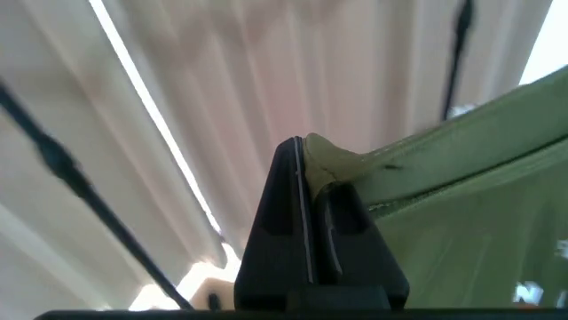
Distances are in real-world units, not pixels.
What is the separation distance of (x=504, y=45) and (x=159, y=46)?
113.6 cm

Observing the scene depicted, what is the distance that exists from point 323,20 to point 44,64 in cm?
62.7

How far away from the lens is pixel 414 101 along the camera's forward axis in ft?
3.252

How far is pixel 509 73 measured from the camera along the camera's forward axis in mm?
1099

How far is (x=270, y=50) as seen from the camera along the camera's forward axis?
70.9 centimetres

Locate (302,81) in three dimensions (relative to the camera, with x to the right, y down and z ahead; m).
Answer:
(0.060, -0.201, 0.752)

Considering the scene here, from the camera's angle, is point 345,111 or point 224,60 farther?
point 345,111

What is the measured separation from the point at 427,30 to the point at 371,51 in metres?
0.208

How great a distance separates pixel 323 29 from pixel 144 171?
2.022ft

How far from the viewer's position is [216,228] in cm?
95.6

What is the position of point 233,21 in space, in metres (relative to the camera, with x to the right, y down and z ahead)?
(-0.104, -0.312, 0.656)

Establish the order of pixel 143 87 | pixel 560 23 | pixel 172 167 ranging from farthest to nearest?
pixel 560 23 → pixel 172 167 → pixel 143 87

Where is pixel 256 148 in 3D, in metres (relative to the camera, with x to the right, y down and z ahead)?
(-0.067, -0.028, 0.832)

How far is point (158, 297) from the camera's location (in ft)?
3.396

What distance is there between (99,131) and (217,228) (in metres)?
0.461

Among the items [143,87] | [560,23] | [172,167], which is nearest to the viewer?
[143,87]

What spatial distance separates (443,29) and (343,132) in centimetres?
43.0

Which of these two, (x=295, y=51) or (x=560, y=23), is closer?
(x=295, y=51)

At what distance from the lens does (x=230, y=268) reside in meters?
1.076

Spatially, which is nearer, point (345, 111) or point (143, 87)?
point (143, 87)

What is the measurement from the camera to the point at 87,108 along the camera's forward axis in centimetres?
65.8

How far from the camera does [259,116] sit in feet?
2.638

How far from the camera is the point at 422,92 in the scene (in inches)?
38.78
